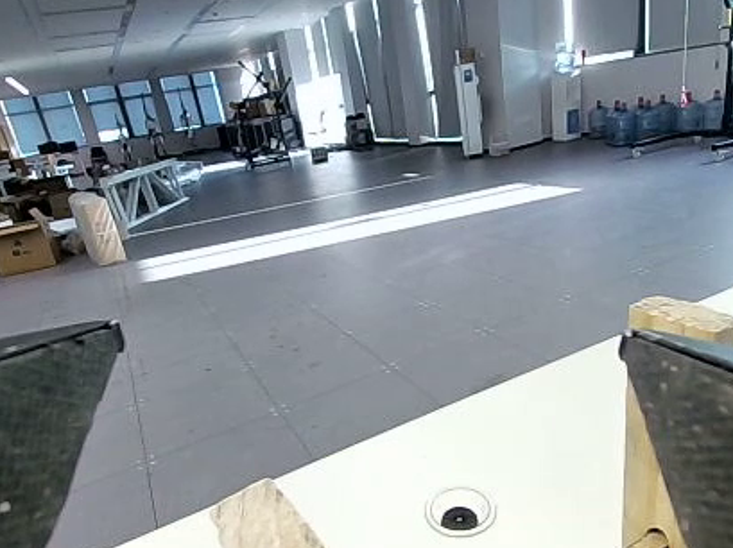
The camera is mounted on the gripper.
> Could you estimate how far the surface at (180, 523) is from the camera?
approx. 473 mm
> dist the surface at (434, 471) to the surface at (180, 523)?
approx. 232 mm
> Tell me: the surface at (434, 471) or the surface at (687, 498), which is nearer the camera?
the surface at (687, 498)
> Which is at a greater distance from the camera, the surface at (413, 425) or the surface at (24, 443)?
the surface at (413, 425)
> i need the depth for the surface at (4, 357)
approx. 70 mm
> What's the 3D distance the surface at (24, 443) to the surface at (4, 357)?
approx. 12 mm
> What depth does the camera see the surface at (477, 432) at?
approx. 527 mm
